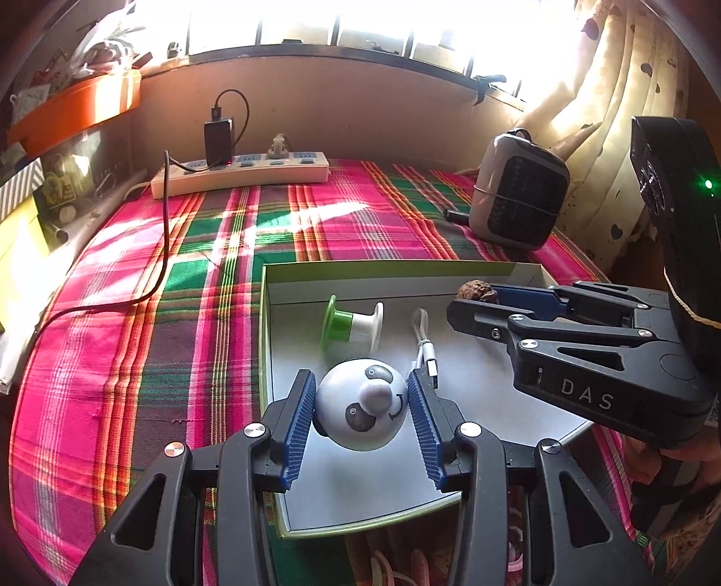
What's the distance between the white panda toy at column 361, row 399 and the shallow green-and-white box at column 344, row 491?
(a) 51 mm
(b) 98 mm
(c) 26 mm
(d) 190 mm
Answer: (a) 51 mm
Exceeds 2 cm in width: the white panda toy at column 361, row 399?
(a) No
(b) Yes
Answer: (b) Yes
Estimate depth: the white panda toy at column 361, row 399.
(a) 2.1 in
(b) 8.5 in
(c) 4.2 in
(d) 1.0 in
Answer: (c) 4.2 in
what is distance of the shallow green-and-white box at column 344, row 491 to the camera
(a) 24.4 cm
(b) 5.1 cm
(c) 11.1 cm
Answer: (c) 11.1 cm
